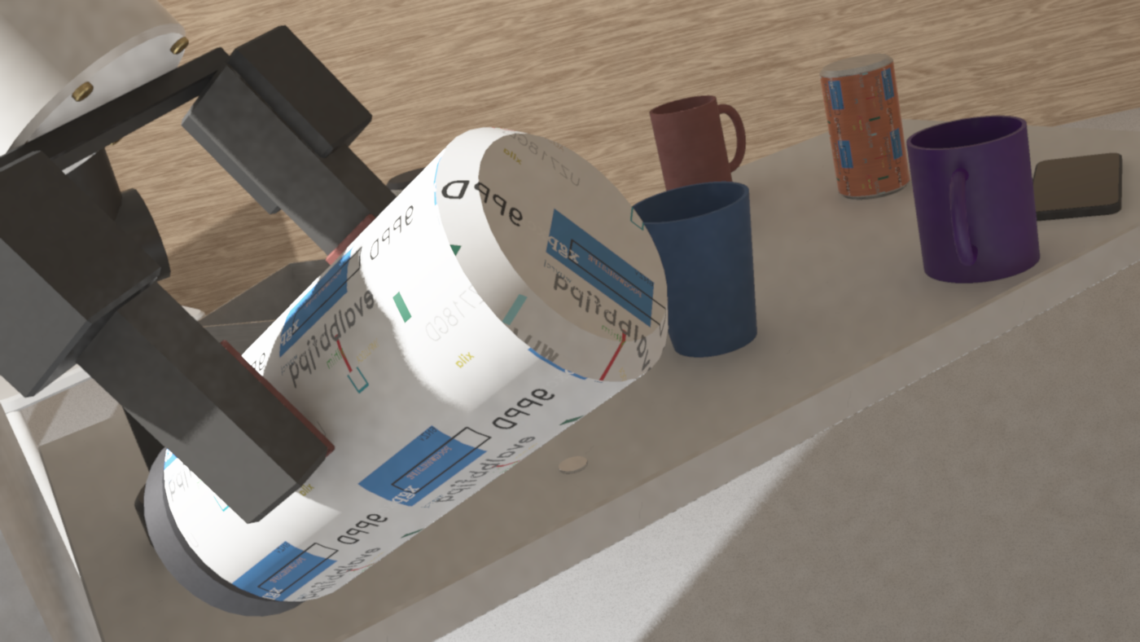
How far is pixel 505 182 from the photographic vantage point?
0.23 m

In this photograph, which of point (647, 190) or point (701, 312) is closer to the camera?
point (701, 312)

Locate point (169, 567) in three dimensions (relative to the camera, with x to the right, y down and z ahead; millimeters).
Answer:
(-105, 64, 298)

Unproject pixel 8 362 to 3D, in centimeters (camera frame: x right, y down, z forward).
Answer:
(-11.5, 0.9, 23.2)

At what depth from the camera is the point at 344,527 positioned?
10.50 inches

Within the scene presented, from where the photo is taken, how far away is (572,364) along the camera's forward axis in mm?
224

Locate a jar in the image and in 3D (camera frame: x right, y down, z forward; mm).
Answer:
(430,366), at (-28, 9, 229)

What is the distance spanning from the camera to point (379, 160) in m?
3.85

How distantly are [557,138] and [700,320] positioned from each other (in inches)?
120.99

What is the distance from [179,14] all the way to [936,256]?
339.1 cm

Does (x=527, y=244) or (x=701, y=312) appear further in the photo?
(x=701, y=312)

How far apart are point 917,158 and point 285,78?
607mm

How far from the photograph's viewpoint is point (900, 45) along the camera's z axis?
365.6 centimetres

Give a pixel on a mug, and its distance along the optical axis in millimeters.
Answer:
[695, 141], 1115 millimeters

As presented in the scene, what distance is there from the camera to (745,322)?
801 mm

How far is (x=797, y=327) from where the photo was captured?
2.675ft

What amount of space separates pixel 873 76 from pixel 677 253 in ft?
1.16

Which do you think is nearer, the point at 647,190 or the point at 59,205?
the point at 59,205

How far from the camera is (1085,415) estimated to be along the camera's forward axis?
79.65 inches
